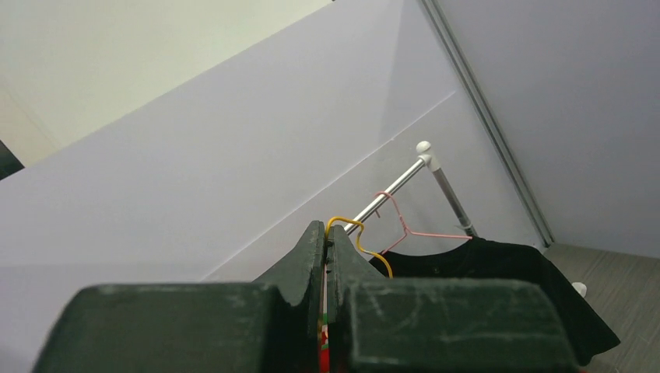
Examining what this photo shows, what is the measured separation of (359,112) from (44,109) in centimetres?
64.9

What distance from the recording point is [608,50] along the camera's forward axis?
66.4 cm

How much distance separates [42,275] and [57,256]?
0.038 meters

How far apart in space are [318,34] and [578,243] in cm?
94.5

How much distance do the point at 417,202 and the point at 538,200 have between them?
420 millimetres

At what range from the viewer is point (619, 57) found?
657 millimetres

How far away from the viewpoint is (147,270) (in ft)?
2.119

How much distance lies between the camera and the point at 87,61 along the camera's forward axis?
2.197ft

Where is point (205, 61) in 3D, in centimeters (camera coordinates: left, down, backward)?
(28.3, -29.1, -76.6)

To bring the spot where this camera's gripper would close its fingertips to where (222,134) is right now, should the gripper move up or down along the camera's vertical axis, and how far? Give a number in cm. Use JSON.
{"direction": "up", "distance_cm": 13.1}

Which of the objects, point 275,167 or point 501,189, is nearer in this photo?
point 275,167

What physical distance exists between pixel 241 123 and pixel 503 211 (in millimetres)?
795

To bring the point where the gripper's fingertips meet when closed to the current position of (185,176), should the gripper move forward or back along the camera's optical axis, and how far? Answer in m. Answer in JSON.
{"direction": "forward", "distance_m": 0.527}

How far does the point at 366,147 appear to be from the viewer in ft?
2.739

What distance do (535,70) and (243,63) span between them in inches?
26.91

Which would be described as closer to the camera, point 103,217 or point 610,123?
point 103,217

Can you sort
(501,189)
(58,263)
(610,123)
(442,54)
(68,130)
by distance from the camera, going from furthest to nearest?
(501,189) > (442,54) > (610,123) > (68,130) > (58,263)

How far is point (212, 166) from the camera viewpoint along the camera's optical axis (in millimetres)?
697

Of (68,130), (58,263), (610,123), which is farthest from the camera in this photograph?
(610,123)

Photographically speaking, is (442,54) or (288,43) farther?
(442,54)

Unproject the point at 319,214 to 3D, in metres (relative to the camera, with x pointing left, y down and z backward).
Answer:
(0.024, 0.059, -0.785)

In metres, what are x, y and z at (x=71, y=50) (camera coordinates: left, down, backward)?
(0.511, -0.274, -0.659)

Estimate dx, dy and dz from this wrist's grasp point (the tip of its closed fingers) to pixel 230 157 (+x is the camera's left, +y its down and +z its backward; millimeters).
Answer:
(207, -84, -561)

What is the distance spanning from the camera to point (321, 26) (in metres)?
0.790

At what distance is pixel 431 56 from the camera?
912mm

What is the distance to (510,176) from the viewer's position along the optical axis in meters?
1.018

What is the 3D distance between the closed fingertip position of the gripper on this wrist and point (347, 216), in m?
0.666
